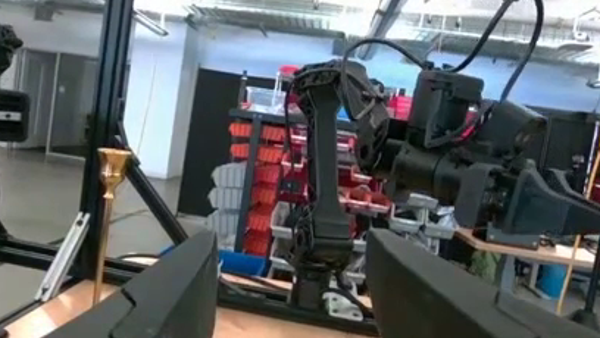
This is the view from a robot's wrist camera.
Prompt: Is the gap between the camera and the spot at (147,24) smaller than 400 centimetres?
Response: no

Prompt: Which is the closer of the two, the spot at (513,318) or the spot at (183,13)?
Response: The closer one is the spot at (513,318).

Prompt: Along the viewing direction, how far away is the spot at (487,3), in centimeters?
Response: It's roughly 422 centimetres from the lens.

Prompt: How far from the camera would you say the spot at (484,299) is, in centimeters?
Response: 7 centimetres from the camera.

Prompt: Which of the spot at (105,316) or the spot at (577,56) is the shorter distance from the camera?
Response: The spot at (105,316), by the look of it.

